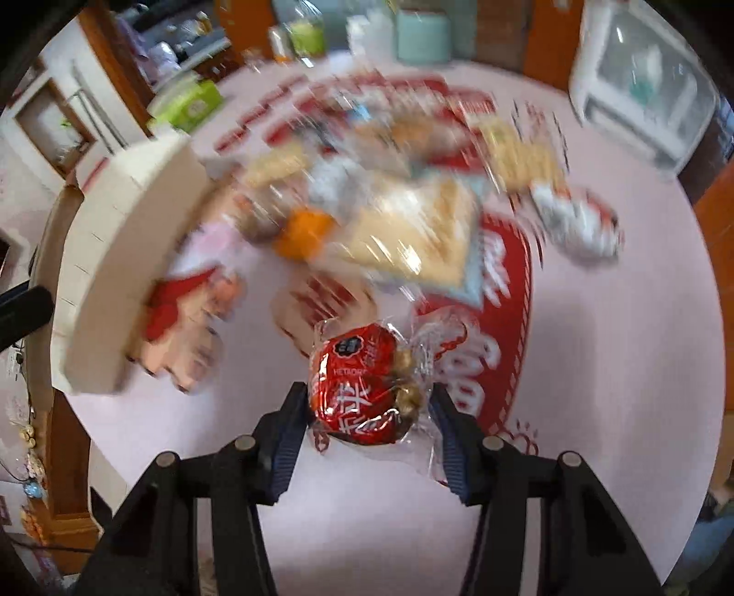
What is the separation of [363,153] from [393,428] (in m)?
0.250

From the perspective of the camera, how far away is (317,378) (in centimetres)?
10.0

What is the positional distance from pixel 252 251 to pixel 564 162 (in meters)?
0.394

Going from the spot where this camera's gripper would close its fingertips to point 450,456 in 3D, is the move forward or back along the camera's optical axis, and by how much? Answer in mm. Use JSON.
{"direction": "back", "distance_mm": 48}

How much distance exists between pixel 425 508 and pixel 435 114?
0.435 metres

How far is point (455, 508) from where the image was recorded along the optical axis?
0.512ft

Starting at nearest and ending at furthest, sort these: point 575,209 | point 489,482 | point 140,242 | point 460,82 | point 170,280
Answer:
point 489,482
point 575,209
point 140,242
point 170,280
point 460,82

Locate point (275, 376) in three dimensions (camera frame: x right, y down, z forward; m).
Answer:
(-0.070, 0.046, 0.201)

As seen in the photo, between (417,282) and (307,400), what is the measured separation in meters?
0.140

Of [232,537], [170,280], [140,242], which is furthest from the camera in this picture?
[170,280]

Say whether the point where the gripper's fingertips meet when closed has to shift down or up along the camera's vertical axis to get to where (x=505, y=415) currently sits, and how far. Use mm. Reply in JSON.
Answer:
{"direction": "down", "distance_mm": 36}

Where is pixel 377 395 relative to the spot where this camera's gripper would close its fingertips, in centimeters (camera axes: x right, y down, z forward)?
(0.2, -0.9, -3.4)

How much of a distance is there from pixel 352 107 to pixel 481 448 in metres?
0.376

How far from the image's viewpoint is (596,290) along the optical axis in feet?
0.656

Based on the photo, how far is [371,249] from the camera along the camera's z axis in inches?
7.96

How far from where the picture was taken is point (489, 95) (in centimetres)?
32.5

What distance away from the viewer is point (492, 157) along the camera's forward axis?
0.748ft

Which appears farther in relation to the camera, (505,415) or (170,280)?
(170,280)

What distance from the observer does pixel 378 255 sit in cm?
20.0

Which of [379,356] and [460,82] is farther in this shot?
[460,82]

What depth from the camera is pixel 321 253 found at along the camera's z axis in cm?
21.7

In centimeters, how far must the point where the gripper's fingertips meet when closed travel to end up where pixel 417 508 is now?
10.7

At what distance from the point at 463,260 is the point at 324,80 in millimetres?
459

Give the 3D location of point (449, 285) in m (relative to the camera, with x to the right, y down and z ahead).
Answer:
(0.058, -0.021, 0.195)

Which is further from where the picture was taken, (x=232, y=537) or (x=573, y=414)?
(x=573, y=414)

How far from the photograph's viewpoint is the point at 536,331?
0.638 feet

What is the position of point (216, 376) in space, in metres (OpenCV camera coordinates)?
(-0.126, 0.050, 0.205)
